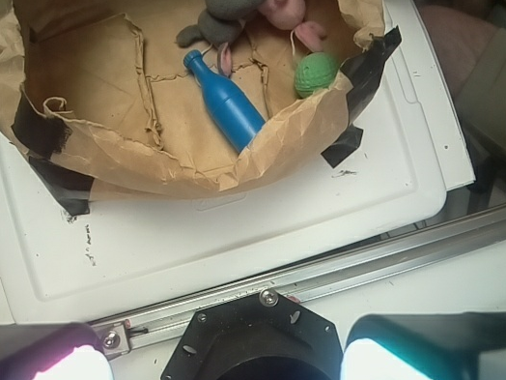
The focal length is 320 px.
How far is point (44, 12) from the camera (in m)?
0.262
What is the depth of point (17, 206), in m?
0.299
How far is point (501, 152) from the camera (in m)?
0.444
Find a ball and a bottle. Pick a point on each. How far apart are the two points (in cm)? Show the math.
Ball: at (316, 73), depth ≈ 25.9 cm
Bottle: at (224, 100), depth ≈ 26.9 cm
Difference in the image plane ≈ 7.8 cm
Depth difference = 26.9 - 25.9 = 1.0 cm
Distance = √(difference in the image plane² + depth difference²) = √(7.8² + 1.0²) = 7.9 cm
